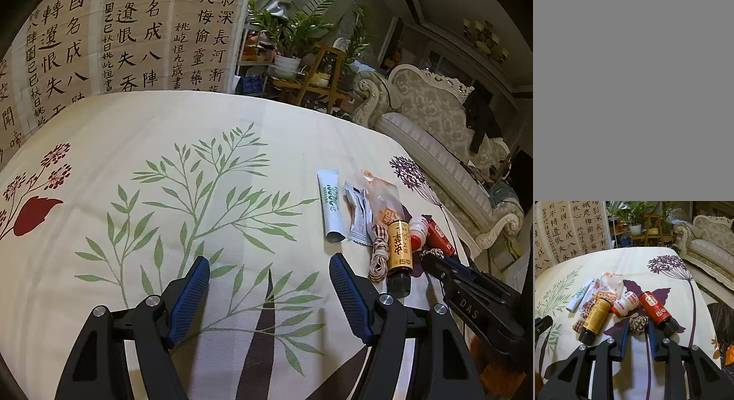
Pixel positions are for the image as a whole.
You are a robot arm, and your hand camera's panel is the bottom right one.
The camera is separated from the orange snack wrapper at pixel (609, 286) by 16.2cm.
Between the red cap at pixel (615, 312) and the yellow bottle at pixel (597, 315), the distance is 2.6cm.
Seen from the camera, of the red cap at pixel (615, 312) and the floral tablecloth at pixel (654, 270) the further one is the floral tablecloth.
